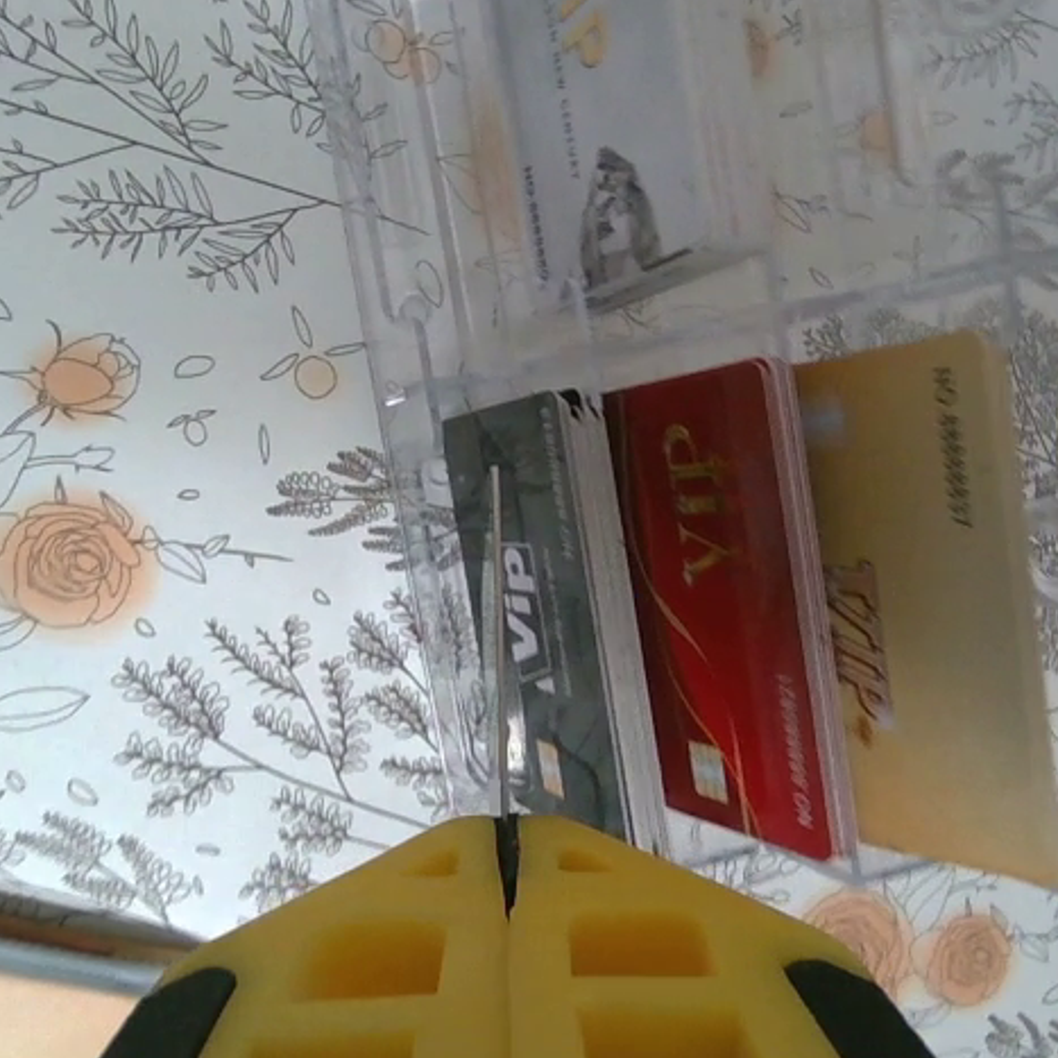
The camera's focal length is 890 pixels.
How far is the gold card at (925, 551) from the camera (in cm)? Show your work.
Actual span ~ 8.3 cm
Edges: (897, 347), (970, 867)
Span in the image = sqrt((970 - 897)**2 + (867 - 347)**2) = 525 px
Distance = focal length * actual span / span in the image = 890 * 8.3 / 525 = 14.1 cm
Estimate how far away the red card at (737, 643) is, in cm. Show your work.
Actual span ~ 8.5 cm
Edges: (696, 374), (767, 840)
Span in the image = sqrt((767 - 696)**2 + (840 - 374)**2) = 471 px
Distance = focal length * actual span / span in the image = 890 * 8.5 / 471 = 16.1 cm
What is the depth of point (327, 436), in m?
0.198
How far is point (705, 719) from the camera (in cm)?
16.6
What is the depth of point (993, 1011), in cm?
25.3
